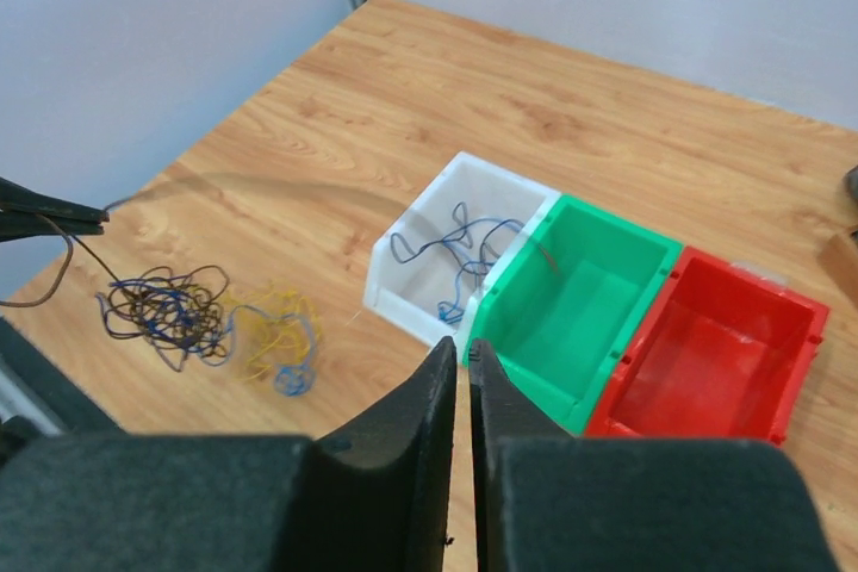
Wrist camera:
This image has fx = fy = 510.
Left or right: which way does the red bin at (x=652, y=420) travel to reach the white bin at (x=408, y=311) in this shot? Left.
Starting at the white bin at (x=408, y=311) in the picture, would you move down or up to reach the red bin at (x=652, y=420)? Down.
